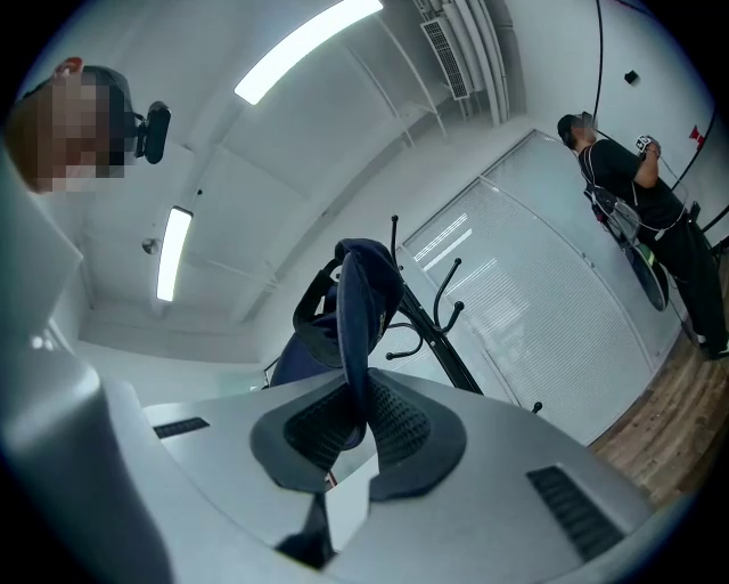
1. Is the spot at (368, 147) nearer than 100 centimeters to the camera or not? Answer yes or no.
no
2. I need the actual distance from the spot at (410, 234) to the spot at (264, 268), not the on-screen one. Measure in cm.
194.9 centimeters
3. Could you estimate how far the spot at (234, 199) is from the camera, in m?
1.429 meters
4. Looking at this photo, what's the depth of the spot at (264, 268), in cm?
218.6 centimeters
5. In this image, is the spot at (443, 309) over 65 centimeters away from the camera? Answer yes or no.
yes
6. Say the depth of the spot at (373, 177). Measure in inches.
75.1 inches
